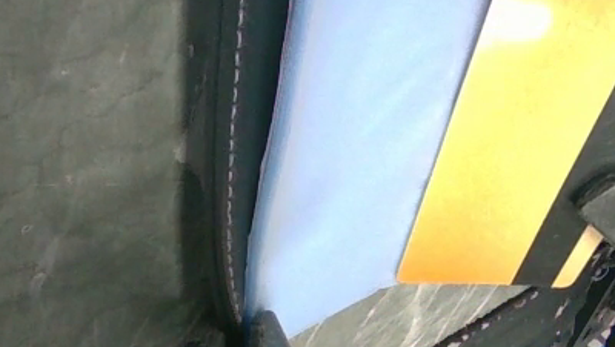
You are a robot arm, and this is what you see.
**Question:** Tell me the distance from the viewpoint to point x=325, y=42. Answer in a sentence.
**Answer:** The depth is 11.5 cm.

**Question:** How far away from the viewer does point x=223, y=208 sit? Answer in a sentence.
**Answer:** I'd estimate 11.9 cm.

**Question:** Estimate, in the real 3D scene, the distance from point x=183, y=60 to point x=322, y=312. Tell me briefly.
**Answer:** roughly 8.0 cm

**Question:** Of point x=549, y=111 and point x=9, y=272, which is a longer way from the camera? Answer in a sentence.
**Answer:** Point x=549, y=111 is the farther one.

